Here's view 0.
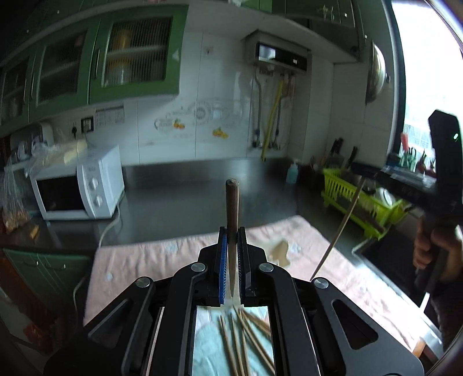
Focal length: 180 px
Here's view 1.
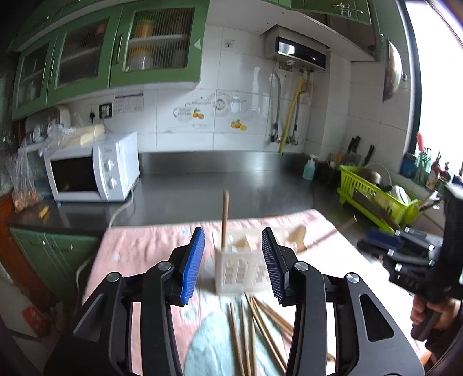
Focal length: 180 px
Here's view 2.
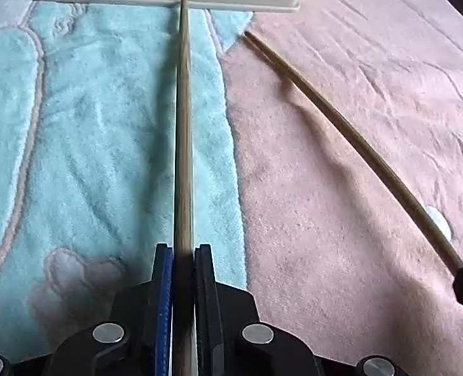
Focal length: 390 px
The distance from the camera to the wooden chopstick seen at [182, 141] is 0.161 m.
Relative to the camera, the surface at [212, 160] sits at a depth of 0.171 m.
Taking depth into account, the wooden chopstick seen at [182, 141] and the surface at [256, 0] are 0.142 m apart.
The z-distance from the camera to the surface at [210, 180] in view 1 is 0.924 m.
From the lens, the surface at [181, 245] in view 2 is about 0.130 m away.
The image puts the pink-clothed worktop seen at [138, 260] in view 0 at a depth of 0.439 m.
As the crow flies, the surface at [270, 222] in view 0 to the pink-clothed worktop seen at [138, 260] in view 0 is 0.506 m.
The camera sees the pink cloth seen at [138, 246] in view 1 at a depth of 0.431 m.
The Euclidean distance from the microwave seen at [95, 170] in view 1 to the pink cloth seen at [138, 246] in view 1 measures 0.364 m.
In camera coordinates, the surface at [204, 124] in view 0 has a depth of 0.962 m.
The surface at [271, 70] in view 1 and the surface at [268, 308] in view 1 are 1.139 m apart.
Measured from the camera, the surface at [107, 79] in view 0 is 0.482 m away.
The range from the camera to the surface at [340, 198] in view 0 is 0.740 m.
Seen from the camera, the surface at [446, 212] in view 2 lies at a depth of 0.193 m.
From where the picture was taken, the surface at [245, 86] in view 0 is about 0.938 m away.
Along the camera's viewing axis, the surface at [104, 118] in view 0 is 0.720 m out.
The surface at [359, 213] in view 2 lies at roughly 0.176 m from the camera.
